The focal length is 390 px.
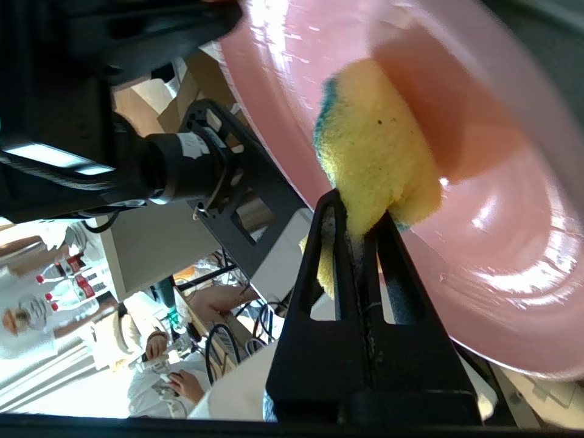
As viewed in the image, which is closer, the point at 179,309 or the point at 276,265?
the point at 276,265

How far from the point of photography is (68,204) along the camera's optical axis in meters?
0.38

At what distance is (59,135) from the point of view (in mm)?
175

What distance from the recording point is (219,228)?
54.5 centimetres

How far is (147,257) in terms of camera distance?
5.329 feet

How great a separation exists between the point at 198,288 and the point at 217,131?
175.4 cm

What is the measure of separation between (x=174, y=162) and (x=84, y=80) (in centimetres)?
27.9

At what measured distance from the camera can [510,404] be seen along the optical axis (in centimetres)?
36.6

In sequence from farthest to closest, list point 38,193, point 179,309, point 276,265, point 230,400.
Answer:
point 179,309, point 276,265, point 38,193, point 230,400

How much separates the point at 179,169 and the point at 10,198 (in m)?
0.16

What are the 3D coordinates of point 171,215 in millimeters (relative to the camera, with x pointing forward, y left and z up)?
(1652, 495, 17)

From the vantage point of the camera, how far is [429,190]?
134 millimetres

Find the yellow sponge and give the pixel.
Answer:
[373, 157]

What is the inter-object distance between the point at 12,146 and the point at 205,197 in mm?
352

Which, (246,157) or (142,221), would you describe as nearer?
(246,157)

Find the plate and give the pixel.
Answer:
(500,243)

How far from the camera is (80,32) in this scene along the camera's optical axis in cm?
15.7

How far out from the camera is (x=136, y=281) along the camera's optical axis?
5.311ft

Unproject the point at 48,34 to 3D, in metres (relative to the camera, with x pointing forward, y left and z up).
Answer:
(0.157, 0.095, 0.072)
